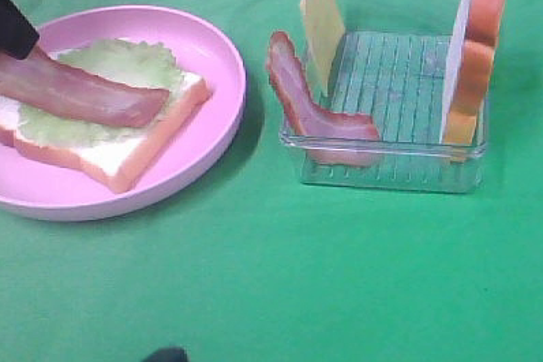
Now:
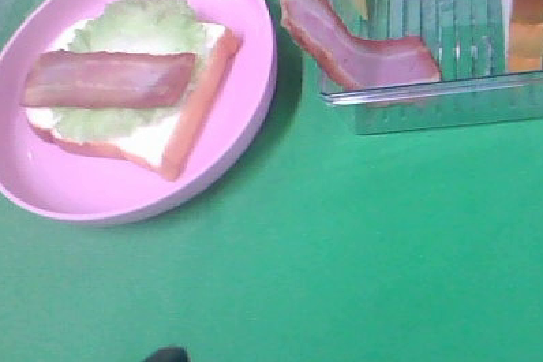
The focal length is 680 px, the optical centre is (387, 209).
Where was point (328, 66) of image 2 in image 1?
[291, 115]
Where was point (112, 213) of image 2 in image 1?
[60, 206]
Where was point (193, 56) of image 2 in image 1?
[167, 93]
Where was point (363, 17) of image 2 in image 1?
[324, 94]
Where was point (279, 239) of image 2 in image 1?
[212, 258]
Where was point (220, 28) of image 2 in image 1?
[196, 77]
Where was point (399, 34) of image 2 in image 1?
[352, 112]
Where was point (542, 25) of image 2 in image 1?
[474, 117]
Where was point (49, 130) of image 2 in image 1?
[12, 131]
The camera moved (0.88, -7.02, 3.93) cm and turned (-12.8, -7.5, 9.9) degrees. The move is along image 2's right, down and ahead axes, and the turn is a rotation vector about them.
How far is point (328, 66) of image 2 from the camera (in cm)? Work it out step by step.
In image 1: (291, 115)
Lens distortion: small
Without the rotation = (291, 115) rotated by (12.8, 7.5, -9.9) degrees = (349, -33)
Parallax in y = -33 − 66 = -99 px
Pixels from centre = -33 − 209 = -242 px
Depth = (focal length × move down − pixels from centre × move ahead) / parallax = (680 × (-7.02) − (-242) × 3.93) / (-99) = (-4773.6 − (-951.06)) / (-99) = -3822.54 / (-99) = 38.6 cm
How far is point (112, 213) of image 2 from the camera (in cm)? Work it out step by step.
In image 1: (60, 206)
Lens distortion: small
Without the rotation = (60, 206) rotated by (12.8, 7.5, -9.9) degrees = (150, 104)
Parallax in y = 104 − 213 = -109 px
Pixels from centre = 104 − 209 = -105 px
Depth = (focal length × move down − pixels from centre × move ahead) / parallax = (680 × (-7.02) − (-105) × 3.93) / (-109) = (-4773.6 − (-412.65)) / (-109) = -4360.95 / (-109) = 40.0 cm
